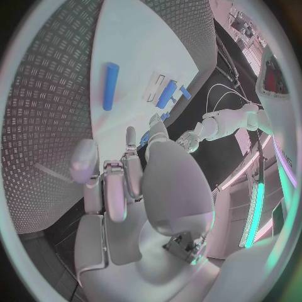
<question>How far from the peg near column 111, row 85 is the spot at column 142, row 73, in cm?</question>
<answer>6.7 cm.</answer>
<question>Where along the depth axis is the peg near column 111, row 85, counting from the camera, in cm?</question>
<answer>8.2 cm.</answer>
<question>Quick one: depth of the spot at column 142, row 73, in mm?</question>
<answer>121 mm.</answer>
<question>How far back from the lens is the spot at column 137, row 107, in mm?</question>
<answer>188 mm.</answer>
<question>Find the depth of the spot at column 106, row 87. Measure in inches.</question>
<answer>3.3 in.</answer>
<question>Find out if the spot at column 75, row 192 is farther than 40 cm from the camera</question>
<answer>No.</answer>
